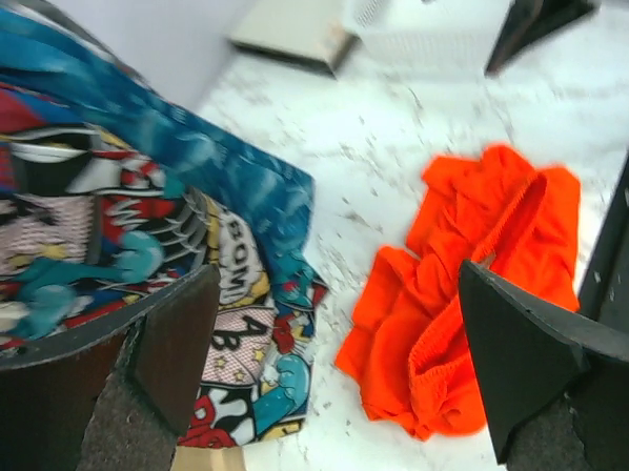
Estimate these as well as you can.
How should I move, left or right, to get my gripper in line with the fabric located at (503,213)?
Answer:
right
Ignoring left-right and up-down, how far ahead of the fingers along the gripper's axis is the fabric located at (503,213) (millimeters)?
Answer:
256 millimeters
